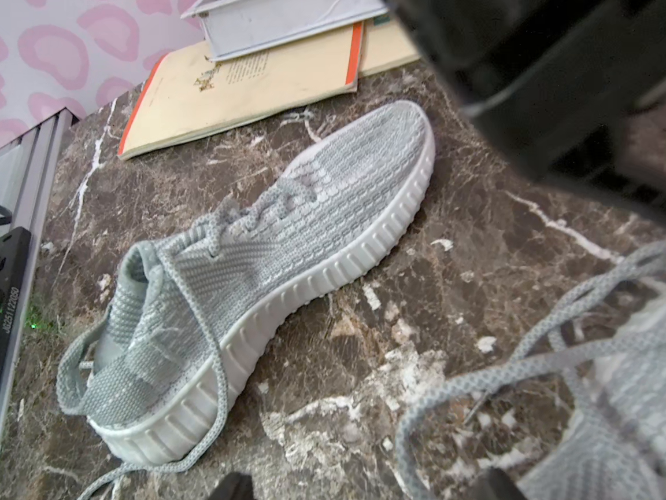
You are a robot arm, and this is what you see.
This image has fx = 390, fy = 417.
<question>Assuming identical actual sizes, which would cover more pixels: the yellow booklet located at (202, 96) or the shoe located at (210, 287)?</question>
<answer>the shoe</answer>
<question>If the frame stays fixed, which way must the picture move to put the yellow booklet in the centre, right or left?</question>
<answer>right</answer>
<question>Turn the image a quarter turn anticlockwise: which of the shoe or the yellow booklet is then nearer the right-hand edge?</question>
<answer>the shoe</answer>
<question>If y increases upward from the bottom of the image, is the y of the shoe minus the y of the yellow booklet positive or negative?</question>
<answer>negative</answer>
